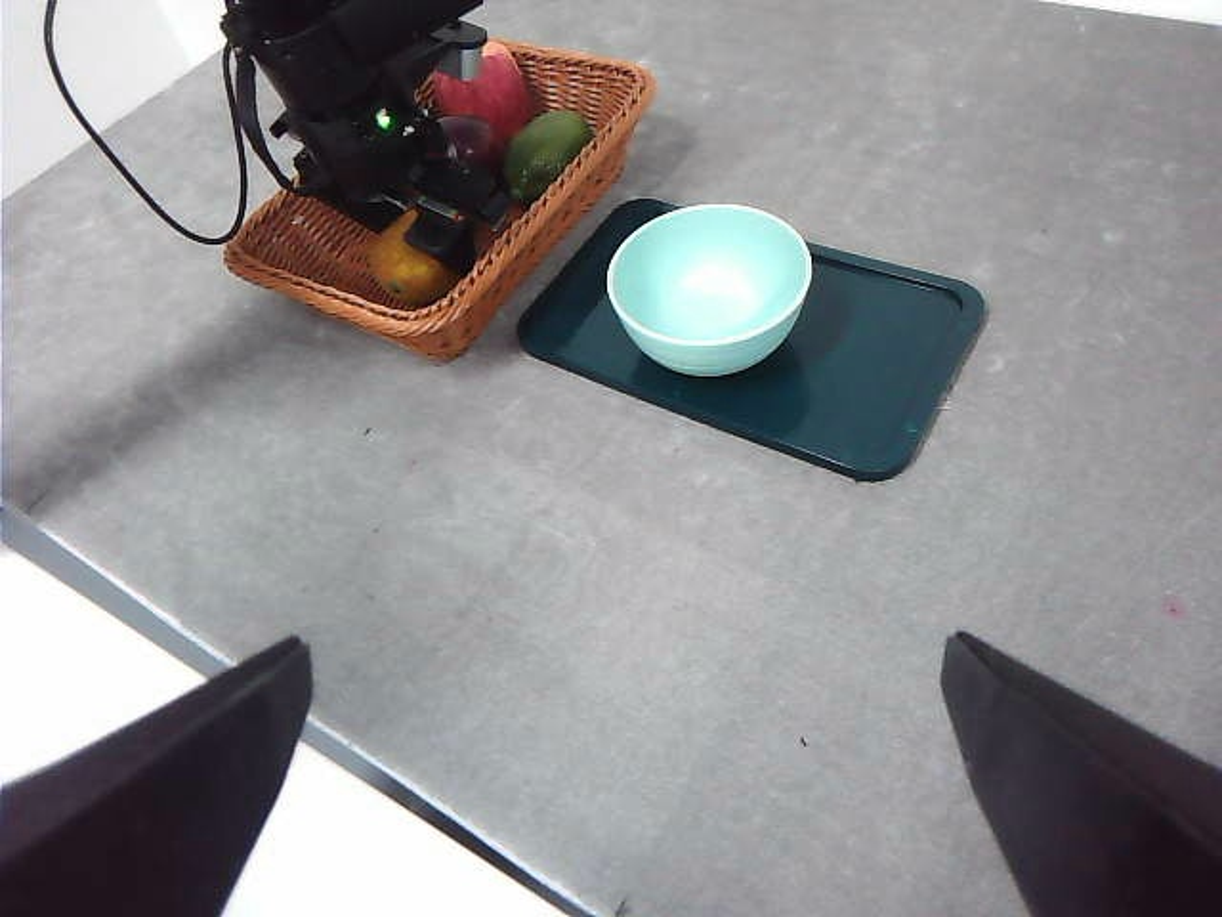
Using depth, how far is the bowl located at (711, 281) from the wicker basket located at (298, 249)?
a. 81.9 centimetres
b. 29.6 centimetres
c. 49.2 centimetres

b

Tell me the distance between the camera and the bowl.
a. 55.9 centimetres
b. 33.5 centimetres

a

Ignore everything else; how wide is the bowl?
a. 11.6 centimetres
b. 23.9 centimetres

a

